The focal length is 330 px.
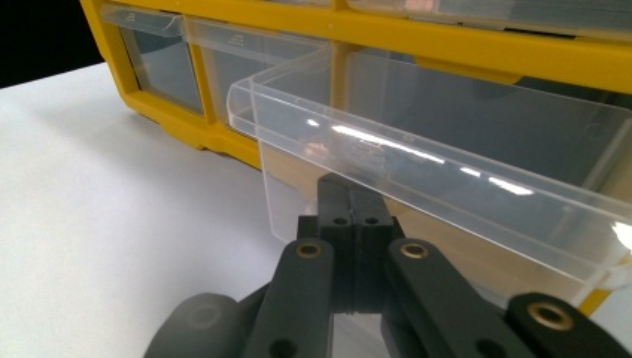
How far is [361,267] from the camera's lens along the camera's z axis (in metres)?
0.079

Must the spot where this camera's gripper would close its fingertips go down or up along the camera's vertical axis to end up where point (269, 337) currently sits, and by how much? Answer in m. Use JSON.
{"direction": "down", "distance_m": 0.018}

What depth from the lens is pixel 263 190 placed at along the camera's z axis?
0.236 m

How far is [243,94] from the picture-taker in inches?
3.93

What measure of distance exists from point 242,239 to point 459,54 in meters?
0.151

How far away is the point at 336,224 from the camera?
0.080 metres

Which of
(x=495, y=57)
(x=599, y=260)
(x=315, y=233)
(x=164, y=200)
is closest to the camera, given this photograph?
(x=599, y=260)

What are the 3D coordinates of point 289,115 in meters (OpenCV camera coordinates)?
(-0.007, -0.018, 0.092)

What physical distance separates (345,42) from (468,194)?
109mm

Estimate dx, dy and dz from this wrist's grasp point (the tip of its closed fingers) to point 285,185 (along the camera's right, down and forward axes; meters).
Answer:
(-0.022, -0.003, 0.031)

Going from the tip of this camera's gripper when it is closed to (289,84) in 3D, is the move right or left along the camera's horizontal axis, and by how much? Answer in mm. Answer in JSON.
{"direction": "left", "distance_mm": 20}

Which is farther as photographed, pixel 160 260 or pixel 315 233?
pixel 160 260

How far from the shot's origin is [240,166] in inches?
10.22

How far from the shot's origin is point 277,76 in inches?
4.85

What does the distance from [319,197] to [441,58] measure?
0.077 meters

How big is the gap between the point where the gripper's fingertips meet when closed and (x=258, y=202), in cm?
12.4

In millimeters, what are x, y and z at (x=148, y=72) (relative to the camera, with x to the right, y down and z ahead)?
(-155, -98, 298)

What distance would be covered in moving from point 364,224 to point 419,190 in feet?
0.051

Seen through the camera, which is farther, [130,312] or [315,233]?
[130,312]

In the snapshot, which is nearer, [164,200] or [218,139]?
[164,200]

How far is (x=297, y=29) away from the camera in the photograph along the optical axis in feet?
0.525

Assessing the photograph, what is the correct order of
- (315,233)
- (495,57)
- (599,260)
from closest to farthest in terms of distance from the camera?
1. (599,260)
2. (315,233)
3. (495,57)

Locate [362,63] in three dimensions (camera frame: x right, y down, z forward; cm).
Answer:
(2.4, -5.7, 16.1)

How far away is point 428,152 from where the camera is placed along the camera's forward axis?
0.235 ft

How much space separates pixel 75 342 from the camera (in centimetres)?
14.8

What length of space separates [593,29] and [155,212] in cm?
23.7

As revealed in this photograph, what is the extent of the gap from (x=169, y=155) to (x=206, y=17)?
4.86 inches
